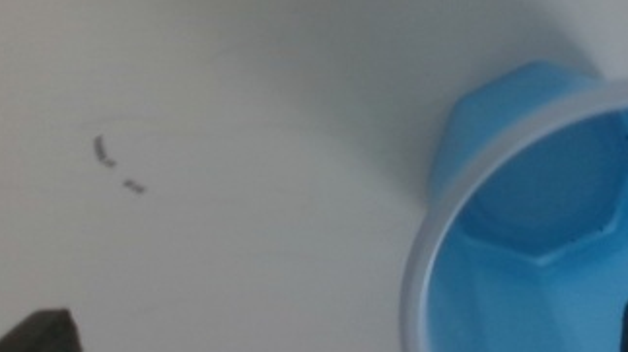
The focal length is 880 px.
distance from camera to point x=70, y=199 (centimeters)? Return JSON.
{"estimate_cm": 20.8}
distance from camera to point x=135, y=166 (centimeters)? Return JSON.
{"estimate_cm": 20.5}
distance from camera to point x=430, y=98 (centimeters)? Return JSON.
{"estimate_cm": 20.0}
